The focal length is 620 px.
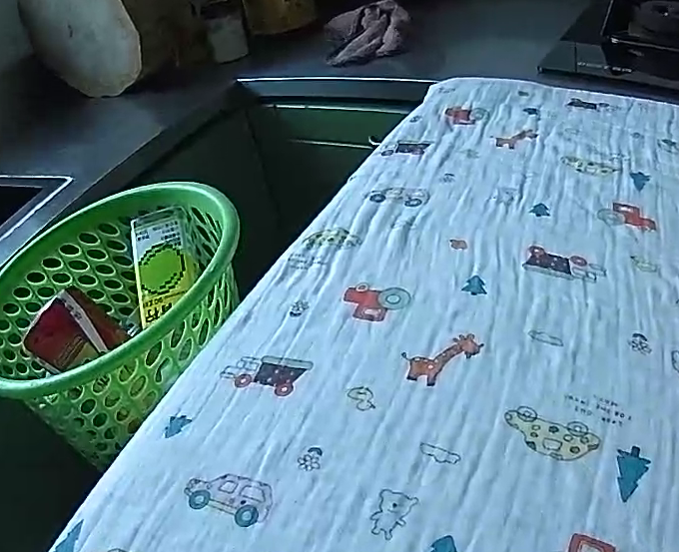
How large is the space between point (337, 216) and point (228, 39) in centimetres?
62.0

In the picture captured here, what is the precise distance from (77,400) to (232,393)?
14.8cm

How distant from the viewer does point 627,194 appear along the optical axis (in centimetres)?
45.3

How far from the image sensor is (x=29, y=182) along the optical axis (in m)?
0.804

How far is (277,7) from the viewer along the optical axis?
0.986 metres

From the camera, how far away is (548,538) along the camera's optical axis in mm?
253

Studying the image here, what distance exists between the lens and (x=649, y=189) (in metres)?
0.455

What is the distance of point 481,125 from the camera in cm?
58.6

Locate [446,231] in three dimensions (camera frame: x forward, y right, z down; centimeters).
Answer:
(45.5, 7.9, -3.5)

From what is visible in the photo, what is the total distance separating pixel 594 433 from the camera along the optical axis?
0.292 meters

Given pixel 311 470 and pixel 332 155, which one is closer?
pixel 311 470

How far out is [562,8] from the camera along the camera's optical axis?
94.7 centimetres

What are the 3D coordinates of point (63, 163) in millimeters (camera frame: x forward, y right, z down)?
(824, -398, -178)

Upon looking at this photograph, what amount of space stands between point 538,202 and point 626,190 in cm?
7.6

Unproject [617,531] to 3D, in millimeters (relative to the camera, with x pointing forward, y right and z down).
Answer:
(246, 130, 115)

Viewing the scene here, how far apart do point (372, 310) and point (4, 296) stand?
37.9 cm

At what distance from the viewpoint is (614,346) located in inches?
13.16

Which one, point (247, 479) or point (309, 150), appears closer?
point (247, 479)

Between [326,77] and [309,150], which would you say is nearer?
[326,77]

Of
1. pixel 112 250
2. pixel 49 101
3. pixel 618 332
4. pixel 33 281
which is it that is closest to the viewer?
pixel 618 332

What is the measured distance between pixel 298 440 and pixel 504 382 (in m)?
0.120

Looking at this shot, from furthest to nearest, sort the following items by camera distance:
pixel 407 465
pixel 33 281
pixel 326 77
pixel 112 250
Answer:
pixel 326 77 > pixel 112 250 > pixel 33 281 > pixel 407 465

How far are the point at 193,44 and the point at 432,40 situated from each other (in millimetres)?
374
